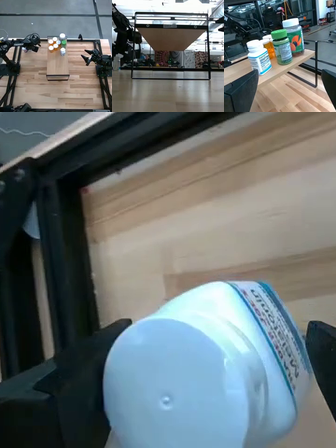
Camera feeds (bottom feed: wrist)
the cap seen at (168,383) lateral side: left
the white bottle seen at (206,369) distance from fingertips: 4.7 cm
